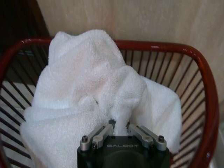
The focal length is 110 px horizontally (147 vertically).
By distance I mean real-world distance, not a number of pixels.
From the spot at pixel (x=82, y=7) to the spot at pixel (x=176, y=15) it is eighteen centimetres.
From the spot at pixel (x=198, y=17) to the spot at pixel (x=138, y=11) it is eleven centimetres.
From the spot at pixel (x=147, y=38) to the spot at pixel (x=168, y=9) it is six centimetres.
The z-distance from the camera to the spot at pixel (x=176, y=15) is twenty-two centimetres.
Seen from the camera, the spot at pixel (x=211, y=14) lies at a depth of twenty-one centimetres.
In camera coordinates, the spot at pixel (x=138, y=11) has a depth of twenty-two centimetres.
